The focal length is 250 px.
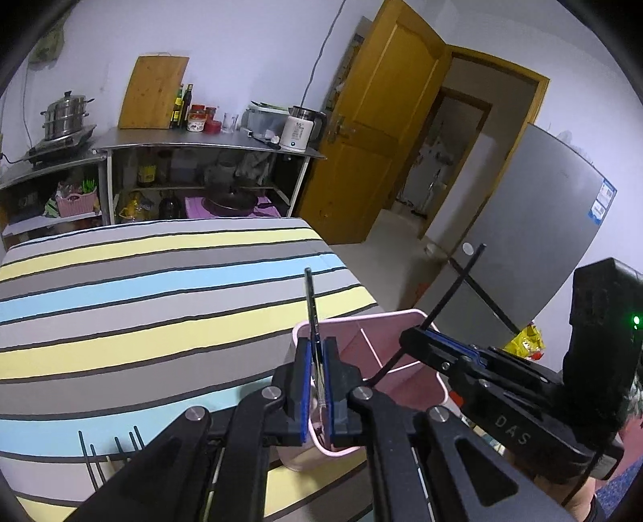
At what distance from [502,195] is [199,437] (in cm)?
117.0

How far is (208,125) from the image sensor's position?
107.1 centimetres

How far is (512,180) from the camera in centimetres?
73.2

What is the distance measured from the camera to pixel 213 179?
1.297 meters

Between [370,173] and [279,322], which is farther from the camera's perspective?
[370,173]

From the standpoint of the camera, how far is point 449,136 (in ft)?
9.272

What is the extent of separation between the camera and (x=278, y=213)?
57.49 inches

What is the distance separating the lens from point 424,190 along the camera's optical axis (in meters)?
3.573

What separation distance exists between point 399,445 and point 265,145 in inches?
51.91

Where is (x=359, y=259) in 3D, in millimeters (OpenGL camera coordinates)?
(340, 169, -2023)

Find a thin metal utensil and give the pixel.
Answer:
[310,297]

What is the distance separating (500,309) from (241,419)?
3.727 feet

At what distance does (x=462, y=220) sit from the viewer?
253.6cm

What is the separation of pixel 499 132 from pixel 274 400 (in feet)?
10.316

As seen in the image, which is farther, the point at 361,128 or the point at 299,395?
the point at 361,128

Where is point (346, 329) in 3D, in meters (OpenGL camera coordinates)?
(0.023, -0.041, -0.202)

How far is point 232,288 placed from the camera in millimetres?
367

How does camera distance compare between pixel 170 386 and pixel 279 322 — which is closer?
pixel 170 386
